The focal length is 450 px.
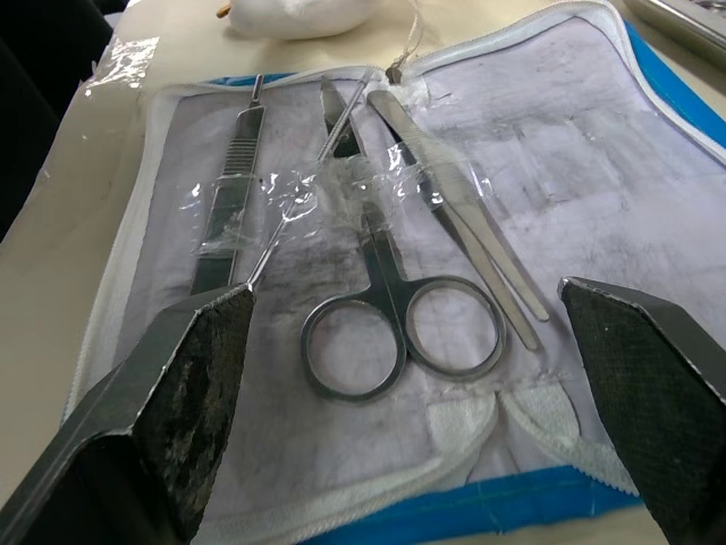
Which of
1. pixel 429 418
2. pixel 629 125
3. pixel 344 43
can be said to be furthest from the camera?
pixel 344 43

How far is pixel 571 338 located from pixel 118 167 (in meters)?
0.141

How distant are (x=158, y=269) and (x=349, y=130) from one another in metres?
0.069

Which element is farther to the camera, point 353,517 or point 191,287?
point 191,287

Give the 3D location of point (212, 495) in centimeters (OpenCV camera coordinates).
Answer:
(-2.6, 3.9, 7.6)

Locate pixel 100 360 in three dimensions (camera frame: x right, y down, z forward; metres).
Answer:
(-0.056, 0.019, 0.093)

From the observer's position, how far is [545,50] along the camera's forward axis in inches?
6.10

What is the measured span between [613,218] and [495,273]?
33mm

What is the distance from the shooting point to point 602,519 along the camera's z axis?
72mm

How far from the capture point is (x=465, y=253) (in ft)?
0.353

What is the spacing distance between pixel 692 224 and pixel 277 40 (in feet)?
0.565

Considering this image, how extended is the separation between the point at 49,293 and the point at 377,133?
0.325ft

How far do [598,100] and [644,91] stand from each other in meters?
0.014

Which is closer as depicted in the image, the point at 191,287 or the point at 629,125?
the point at 191,287

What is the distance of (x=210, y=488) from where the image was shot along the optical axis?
7.4 cm

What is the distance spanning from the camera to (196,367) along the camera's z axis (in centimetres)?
6.9

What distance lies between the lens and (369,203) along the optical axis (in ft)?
0.387

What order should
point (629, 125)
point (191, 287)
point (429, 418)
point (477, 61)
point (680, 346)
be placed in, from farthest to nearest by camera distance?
point (477, 61), point (629, 125), point (191, 287), point (429, 418), point (680, 346)

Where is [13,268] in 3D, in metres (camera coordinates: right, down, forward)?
(-0.094, 0.000, 0.118)

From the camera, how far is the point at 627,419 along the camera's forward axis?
7.3 centimetres

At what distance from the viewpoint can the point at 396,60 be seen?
162 mm

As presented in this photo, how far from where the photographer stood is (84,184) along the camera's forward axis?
13.9 centimetres

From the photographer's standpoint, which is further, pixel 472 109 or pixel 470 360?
pixel 472 109
